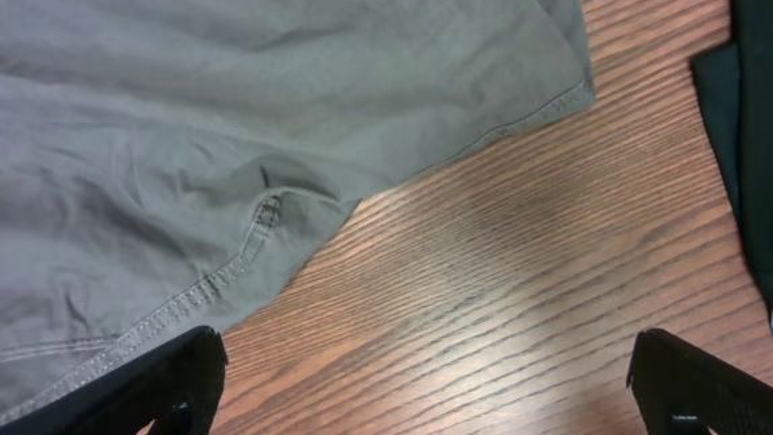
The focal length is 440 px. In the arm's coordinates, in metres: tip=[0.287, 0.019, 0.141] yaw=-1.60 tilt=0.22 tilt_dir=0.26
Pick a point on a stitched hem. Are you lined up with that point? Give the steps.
Stitched hem: at (202, 292)
Spot straight below the gripper: (446, 195)
Gap right in the picture: about -0.151 m
Gap up in the picture: about -0.065 m
Picture right, in the arm's axes = (cos(yaw), sin(yaw)) = (cos(-1.60), sin(-1.60)) = (-0.029, -1.000)
Picture up, in the arm's axes = (-sin(yaw), cos(yaw)) = (1.000, -0.029)
Move = gap right * picture right + gap up * picture up = -0.151 * (-0.029, -1.000) + (-0.065) * (1.000, -0.029) = (-0.061, 0.153) m
Goal = tip + move = (0.287, 0.019) + (-0.061, 0.153) = (0.226, 0.172) m
Distance to move = sqrt((-0.061)^2 + 0.153^2) = 0.165 m
Lined up (within 0.02 m)? 0.165 >= 0.02, so no
